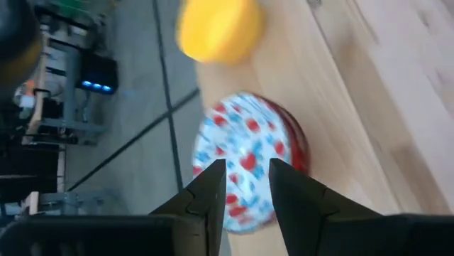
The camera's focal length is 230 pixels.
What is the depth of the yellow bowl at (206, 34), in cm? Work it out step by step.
True size ~ 12.0 cm
Opposite edges: (177, 32), (262, 32)
Size in pixels = 262 - 177 = 85 px
Distance from the camera = focal length * true size / size in pixels = 230 * 12.0 / 85 = 32.5 cm
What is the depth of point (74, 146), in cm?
405.9
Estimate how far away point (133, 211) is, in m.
2.431
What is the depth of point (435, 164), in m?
0.279
